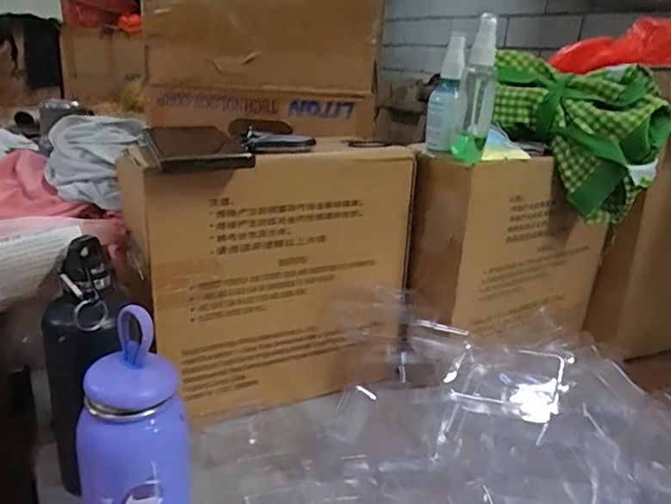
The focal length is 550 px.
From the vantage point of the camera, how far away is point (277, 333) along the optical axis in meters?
0.577

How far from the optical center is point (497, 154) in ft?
1.942

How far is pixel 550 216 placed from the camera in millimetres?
643

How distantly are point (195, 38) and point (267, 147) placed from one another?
0.330 m

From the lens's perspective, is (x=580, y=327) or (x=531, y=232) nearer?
(x=531, y=232)

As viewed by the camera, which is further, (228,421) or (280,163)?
(228,421)

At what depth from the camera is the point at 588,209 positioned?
2.007 ft

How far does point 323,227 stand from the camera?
0.561m

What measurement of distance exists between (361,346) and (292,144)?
240 mm

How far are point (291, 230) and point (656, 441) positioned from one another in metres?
0.371

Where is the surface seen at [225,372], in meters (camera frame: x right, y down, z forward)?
(-0.114, 0.124, 0.564)

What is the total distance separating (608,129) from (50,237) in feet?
1.809

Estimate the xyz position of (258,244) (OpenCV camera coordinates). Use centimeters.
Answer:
(-7.5, -0.7, 53.7)

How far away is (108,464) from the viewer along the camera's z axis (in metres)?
0.382

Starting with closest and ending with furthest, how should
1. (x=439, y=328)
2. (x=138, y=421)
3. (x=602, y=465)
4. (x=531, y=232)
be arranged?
(x=138, y=421) < (x=602, y=465) < (x=439, y=328) < (x=531, y=232)

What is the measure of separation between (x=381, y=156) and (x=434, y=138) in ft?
0.233

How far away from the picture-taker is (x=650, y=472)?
17.70 inches

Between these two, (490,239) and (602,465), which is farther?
(490,239)

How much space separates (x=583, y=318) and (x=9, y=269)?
686mm

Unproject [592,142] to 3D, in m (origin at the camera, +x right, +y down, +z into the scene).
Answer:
(0.275, -0.117, 0.587)

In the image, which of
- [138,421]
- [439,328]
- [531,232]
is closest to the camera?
[138,421]

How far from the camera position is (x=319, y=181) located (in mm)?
541

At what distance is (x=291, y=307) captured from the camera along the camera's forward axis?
1.882 ft
